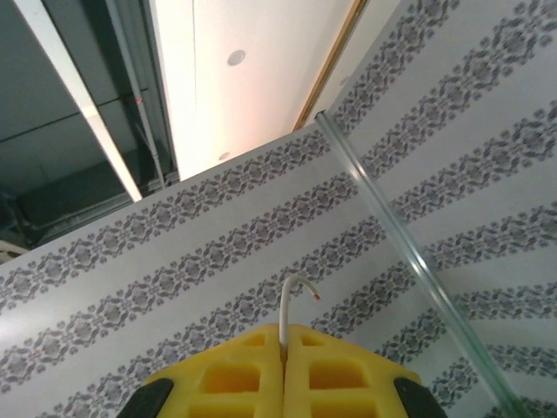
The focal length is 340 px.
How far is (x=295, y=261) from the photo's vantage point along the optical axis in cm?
80.1

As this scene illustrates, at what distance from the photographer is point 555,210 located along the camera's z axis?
0.54 meters

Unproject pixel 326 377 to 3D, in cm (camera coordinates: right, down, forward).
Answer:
(1.0, 3.5, 7.2)

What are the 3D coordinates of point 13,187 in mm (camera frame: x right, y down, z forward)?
(-2520, -238, 3217)

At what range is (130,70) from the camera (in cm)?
208.6

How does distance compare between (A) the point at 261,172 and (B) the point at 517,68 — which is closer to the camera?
(B) the point at 517,68

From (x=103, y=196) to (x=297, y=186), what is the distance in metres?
3.20

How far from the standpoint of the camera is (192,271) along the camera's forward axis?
741 millimetres

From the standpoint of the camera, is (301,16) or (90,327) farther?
(301,16)

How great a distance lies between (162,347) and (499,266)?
693mm

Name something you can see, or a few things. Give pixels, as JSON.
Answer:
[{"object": "white cable", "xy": [283, 322]}]

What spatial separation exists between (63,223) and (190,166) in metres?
1.36

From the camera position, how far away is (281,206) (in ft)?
2.72

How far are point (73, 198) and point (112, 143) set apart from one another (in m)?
1.42

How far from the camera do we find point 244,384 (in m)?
0.07

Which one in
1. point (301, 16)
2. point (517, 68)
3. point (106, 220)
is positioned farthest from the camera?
point (301, 16)

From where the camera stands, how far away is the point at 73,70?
164.3cm

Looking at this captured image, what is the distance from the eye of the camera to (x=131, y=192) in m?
3.17
